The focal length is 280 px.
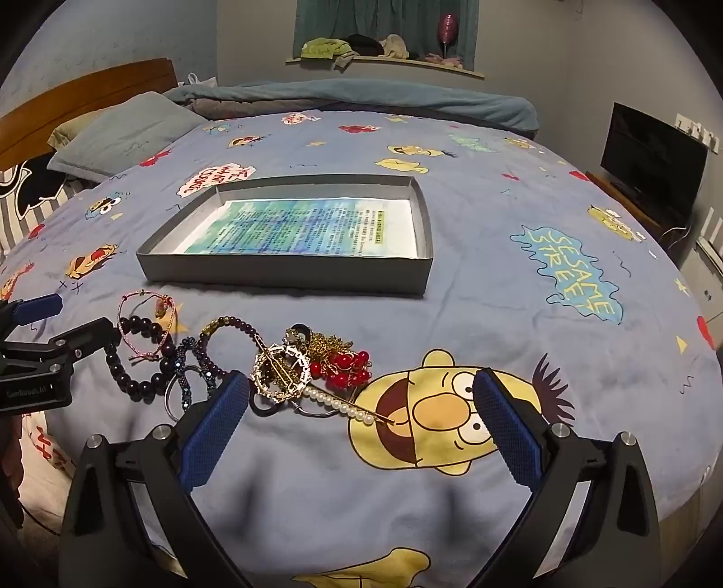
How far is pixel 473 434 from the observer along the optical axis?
0.148m

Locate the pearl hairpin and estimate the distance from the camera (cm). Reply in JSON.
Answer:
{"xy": [348, 407], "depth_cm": 16.1}

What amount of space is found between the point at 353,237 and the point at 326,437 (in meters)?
0.200

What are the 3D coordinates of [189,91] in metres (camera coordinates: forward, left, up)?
(0.931, 0.868, 1.056)

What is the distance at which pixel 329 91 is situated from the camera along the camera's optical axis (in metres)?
0.963

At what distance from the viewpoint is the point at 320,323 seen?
204mm

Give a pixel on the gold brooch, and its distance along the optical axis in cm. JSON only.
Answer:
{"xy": [283, 373], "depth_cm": 17.7}

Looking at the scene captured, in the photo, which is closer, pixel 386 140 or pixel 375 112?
pixel 386 140

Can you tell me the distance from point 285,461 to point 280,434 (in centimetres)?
1.8

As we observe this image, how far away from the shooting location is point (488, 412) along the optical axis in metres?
0.090

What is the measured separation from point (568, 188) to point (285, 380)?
684 mm

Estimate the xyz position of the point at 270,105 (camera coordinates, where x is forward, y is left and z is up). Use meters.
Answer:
(0.970, 0.386, 0.841)

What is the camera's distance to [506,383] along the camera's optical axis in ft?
0.556

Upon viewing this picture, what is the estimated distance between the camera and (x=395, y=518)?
0.391 feet

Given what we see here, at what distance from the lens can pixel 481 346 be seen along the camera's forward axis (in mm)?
184

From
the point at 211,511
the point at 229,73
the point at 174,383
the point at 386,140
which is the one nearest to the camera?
the point at 211,511

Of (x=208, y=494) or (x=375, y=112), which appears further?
(x=375, y=112)

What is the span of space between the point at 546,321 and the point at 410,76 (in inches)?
91.89

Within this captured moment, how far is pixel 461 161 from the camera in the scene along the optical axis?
516 mm
